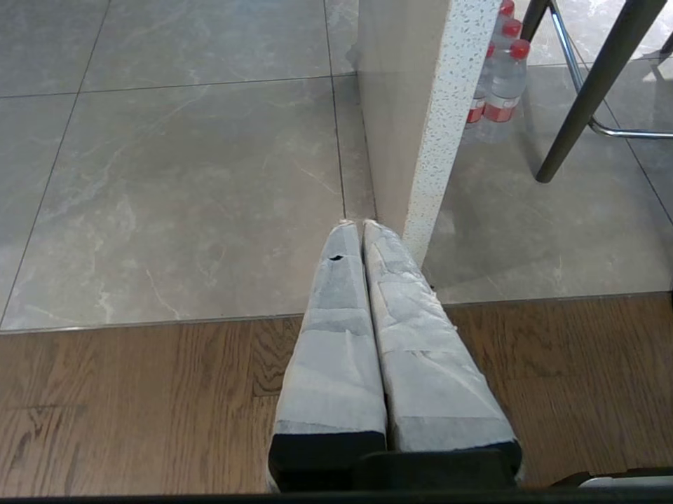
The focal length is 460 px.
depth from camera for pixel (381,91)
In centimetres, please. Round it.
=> 72 cm.
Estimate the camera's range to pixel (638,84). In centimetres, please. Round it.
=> 109 cm.
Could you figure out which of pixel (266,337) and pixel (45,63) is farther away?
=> Pixel (45,63).
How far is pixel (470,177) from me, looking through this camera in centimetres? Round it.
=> 94 cm.
